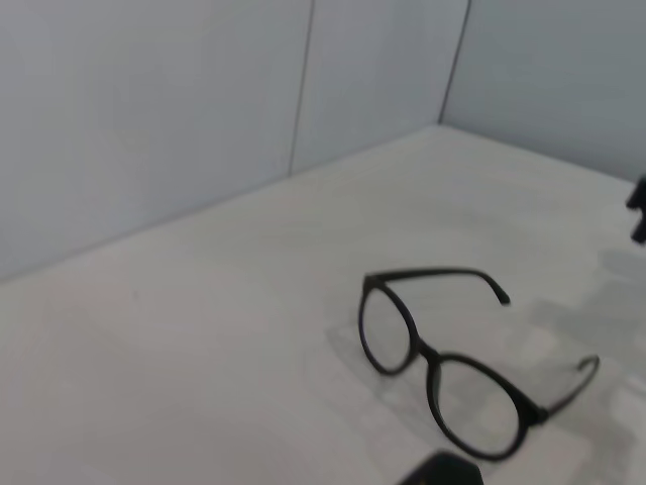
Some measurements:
(1) What is the distance between the camera and the pale panelled wall at (203, 101) in inches? Don't use digits.
Solution: Nineteen inches
(2) What is the distance between the camera and the spot at (612, 78) in inches? Don't use digits.
Solution: Thirty-one inches
(3) What is the distance between the camera and the spot at (106, 253) in inches? Don't use digits.
Solution: Eighteen inches
(4) What is the distance between the camera and the spot at (573, 394) in inches? Don't use digits.
Solution: Sixteen inches
(5) What is the distance between the camera and the spot at (498, 227) in inches? Don't use digits.
Solution: Twenty-four inches
(6) What is the distance between the camera and the spot at (485, 60) in inches? Don't use digits.
Solution: Thirty-four inches
(7) Give me the range from the camera to the spot at (291, 282). Report lengths in inches. Don't use digits.
Solution: Eighteen inches
